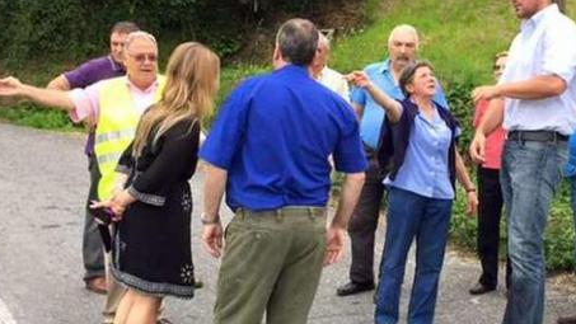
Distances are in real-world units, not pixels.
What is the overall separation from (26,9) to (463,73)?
10912mm

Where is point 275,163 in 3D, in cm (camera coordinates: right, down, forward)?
(-5, 1, 409)

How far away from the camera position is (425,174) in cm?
559

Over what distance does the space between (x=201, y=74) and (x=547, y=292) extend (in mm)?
3367

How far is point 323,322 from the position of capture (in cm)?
602

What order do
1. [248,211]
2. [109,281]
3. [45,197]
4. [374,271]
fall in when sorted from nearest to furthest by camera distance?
[248,211]
[109,281]
[374,271]
[45,197]

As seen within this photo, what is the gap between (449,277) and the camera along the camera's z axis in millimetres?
7029

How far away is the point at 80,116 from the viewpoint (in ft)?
18.1

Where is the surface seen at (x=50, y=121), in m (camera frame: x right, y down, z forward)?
(-3.86, -0.66, 15.58)

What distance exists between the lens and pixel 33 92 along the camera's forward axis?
5.23 m

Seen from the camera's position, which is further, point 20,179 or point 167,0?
point 167,0

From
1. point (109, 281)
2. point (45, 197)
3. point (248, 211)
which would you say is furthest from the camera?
point (45, 197)

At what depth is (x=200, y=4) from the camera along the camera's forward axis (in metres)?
19.8

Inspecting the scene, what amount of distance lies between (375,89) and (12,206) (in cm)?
516

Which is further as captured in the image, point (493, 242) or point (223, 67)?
point (223, 67)

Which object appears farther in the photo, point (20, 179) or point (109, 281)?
point (20, 179)

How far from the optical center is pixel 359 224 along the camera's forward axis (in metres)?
6.74

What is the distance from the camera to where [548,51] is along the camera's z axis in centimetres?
468

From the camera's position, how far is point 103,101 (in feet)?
17.8

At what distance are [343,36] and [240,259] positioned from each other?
14644 mm

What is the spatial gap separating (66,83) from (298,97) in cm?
274

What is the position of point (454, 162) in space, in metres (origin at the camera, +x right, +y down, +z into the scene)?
(1.08, 0.00, 5.94)

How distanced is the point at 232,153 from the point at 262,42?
15.5 meters
